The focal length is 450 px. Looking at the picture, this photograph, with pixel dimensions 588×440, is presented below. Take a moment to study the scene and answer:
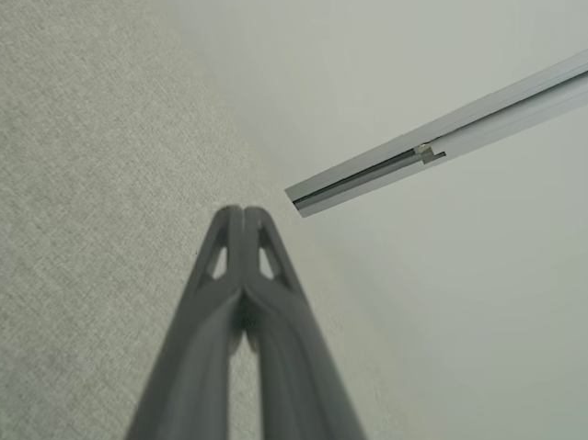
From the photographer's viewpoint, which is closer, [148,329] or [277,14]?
[148,329]

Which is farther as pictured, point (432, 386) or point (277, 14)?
point (432, 386)

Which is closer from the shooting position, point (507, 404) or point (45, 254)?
point (45, 254)

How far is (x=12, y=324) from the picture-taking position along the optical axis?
0.495 ft

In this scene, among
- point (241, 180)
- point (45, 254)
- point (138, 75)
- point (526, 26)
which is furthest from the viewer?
point (526, 26)

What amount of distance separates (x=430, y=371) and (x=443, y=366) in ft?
0.103

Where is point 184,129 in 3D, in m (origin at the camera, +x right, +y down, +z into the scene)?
(-0.078, -0.065, 0.313)

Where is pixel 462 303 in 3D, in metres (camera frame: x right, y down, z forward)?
(0.313, 0.155, 0.885)

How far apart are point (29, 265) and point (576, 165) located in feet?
2.536

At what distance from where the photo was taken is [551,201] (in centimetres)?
75.2

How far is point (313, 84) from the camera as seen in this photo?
683 mm

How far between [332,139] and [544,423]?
2.611 ft

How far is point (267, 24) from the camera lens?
638mm

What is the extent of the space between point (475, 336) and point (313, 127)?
53.2 centimetres

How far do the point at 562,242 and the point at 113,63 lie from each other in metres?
0.775

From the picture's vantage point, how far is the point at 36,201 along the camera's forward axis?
0.578ft

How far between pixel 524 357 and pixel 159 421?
1022 millimetres

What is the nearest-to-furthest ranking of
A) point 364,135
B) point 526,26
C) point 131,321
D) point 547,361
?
point 131,321
point 526,26
point 364,135
point 547,361

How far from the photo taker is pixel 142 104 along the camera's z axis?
27.6 centimetres

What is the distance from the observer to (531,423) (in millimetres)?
1034

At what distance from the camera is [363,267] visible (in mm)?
872

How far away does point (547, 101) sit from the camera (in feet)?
2.191

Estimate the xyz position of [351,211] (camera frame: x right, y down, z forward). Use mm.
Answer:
(99, -16, 811)
